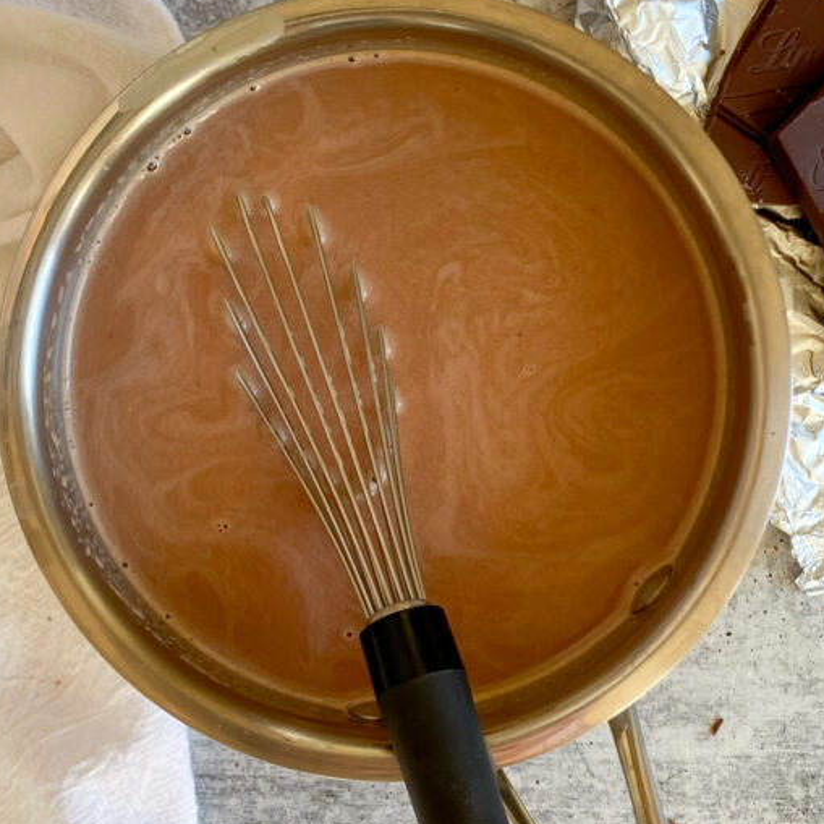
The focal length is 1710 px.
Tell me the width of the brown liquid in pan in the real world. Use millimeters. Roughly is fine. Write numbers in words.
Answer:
One hundred forty-two millimetres
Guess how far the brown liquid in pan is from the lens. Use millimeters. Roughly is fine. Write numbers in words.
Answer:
Three hundred seventy millimetres
